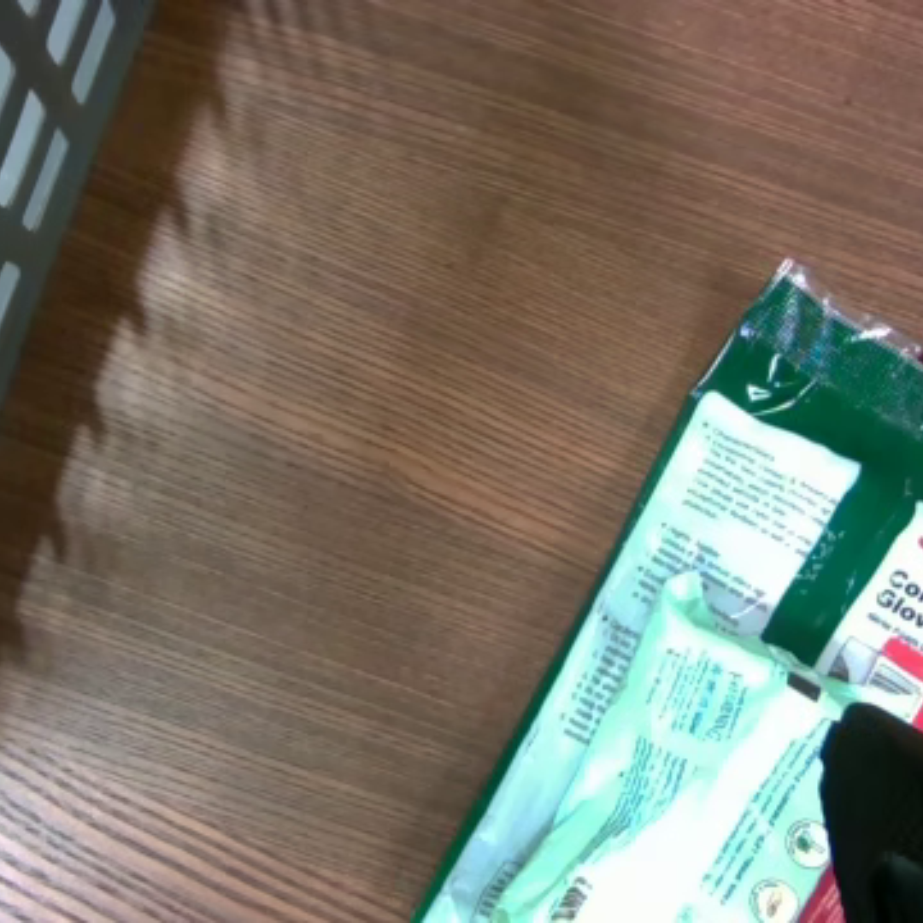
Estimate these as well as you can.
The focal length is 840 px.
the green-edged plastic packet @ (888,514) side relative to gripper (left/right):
right
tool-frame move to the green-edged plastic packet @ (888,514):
15.2 cm right, 5.3 cm down, 15.0 cm forward
